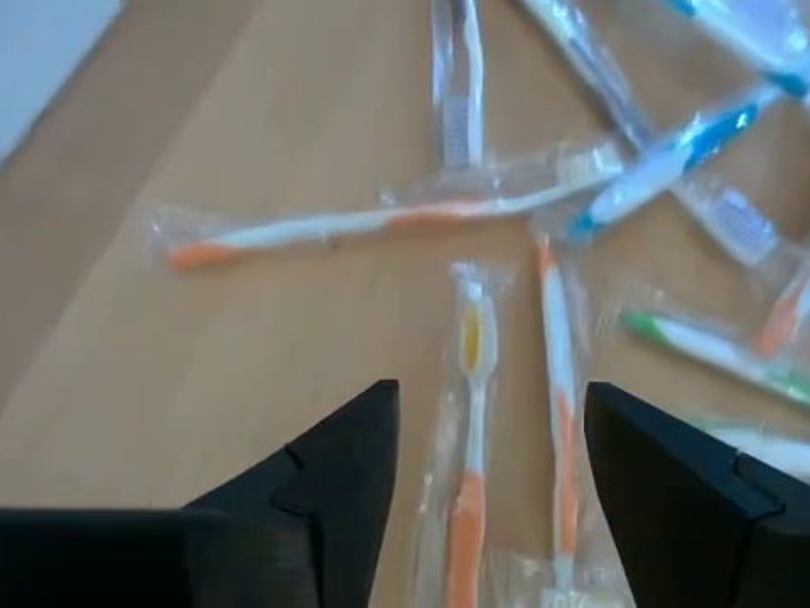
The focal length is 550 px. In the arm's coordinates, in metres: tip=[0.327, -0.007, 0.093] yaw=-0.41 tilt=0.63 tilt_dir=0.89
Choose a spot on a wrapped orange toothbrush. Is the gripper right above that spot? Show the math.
Wrapped orange toothbrush: at (478, 406)
Going straight down, the gripper lands at: (420, 426)
Error right in the image ≈ 0.022 m
Error up in the image ≈ 0.007 m
Image right, in the arm's axes = (cos(yaw), sin(yaw)) = (cos(-0.41), sin(-0.41)) = (0.917, -0.399)
Image up, in the arm's axes = (-sin(yaw), cos(yaw)) = (0.399, 0.917)
Move = error right × image right + error up × image up = 0.022 × (0.917, -0.399) + 0.007 × (0.399, 0.917) = (0.023, -0.002) m
Goal = tip + move = (0.327, -0.007) + (0.023, -0.002) = (0.350, -0.009) m
Length of the move = √(0.023² + (-0.002)²) = 0.023 m
Lined up (within 0.02 m)? 0.023 ≥ 0.02, so no
